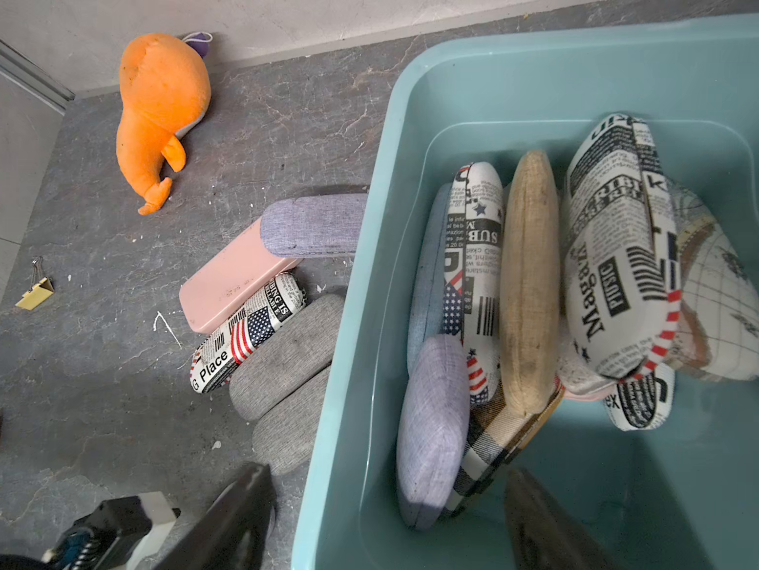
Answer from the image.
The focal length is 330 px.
**Question:** Taking the smooth teal plastic tub near (600, 35) as the starting point, is the tan woven case near (529, 285) up or down in the frame?
[A] up
[B] down
**Answer:** B

**Question:** Someone wants to drag the plaid case near (489, 447) to the newspaper-print case near (615, 253). Do they drag it right or left in the picture?
[A] left
[B] right
**Answer:** B

**Question:** what move in the camera's directions, left/right, up/down and forward/back, gets the plaid case near (489, 447) to where the tan woven case near (529, 285) is?
[A] right: 5mm, then down: 112mm, then back: 59mm
[B] right: 5mm, then up: 112mm, then back: 59mm
**Answer:** B

**Question:** In image coordinates, must the newspaper-print case near (615, 253) move up or down to reach the smooth teal plastic tub near (600, 35)?
[A] down
[B] up
**Answer:** B

**Question:** Which way do you shift the gripper sideways to narrow the gap between it and the smooth teal plastic tub near (600, 35)?
[A] right
[B] left
**Answer:** A

